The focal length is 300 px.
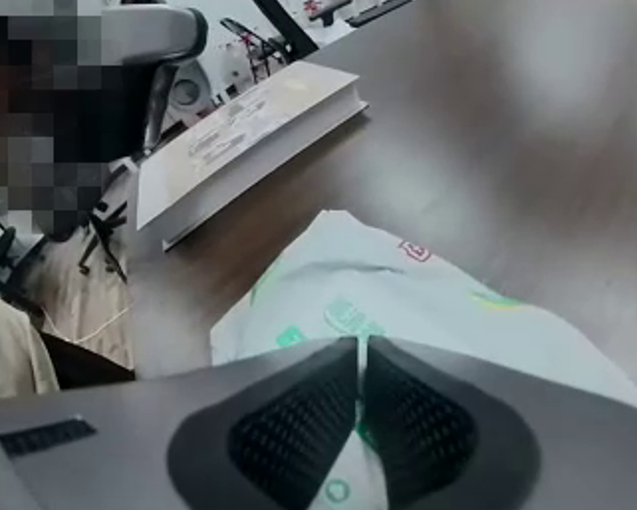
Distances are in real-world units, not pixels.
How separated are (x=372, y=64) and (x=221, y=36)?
3028 millimetres

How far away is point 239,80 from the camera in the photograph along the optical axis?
2.789 metres

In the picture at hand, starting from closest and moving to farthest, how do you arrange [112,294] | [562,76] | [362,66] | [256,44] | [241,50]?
[562,76]
[362,66]
[112,294]
[256,44]
[241,50]

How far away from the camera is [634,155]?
0.138m

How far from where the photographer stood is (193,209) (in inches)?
11.53

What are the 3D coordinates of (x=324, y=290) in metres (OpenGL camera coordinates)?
(0.003, -0.017, -0.141)

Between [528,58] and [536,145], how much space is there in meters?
0.167

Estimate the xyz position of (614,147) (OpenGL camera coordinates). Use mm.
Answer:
(219, 70, -149)

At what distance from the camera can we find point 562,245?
0.142 meters

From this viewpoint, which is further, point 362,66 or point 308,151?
point 362,66

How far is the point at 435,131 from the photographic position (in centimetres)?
23.9

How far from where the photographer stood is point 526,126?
19.7cm

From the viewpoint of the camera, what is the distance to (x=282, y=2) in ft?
7.961

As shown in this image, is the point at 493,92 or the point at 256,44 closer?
the point at 493,92

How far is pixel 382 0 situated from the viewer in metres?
2.925

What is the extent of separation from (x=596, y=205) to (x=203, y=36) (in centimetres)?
25.6

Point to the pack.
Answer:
[415,280]

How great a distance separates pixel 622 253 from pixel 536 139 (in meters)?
0.113
